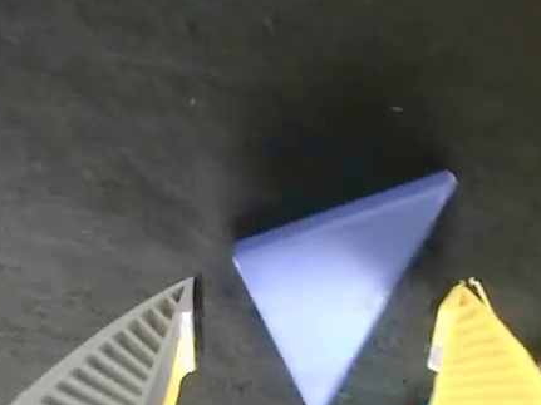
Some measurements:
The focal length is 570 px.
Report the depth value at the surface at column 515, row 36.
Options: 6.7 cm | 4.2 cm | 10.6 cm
10.6 cm
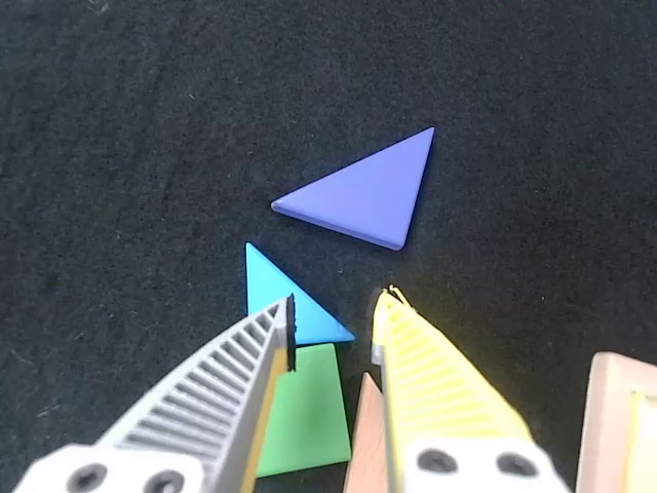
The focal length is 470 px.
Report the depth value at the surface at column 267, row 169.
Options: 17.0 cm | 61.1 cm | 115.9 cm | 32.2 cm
17.0 cm
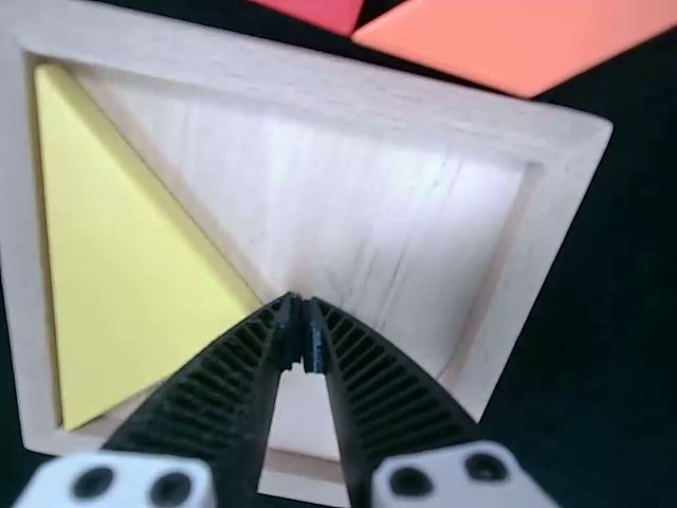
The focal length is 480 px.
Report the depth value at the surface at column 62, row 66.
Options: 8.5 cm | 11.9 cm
11.9 cm
